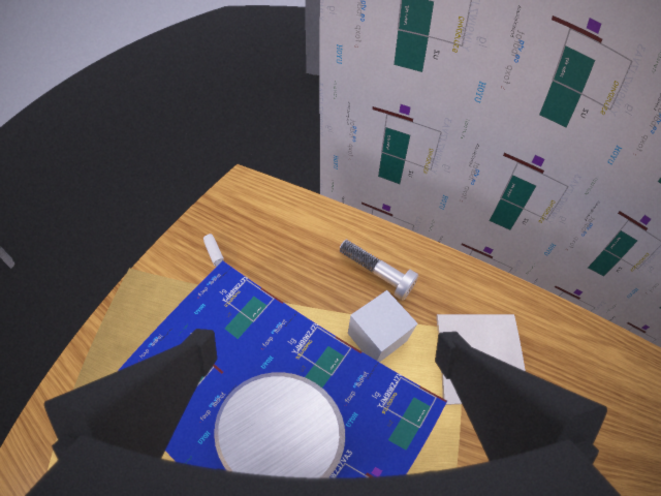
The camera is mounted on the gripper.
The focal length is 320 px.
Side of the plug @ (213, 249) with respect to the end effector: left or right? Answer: left
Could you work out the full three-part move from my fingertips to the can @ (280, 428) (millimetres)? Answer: 29 to the left; 76 down; 40 forward
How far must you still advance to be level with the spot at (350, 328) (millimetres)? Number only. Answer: 143
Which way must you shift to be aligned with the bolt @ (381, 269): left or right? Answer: right
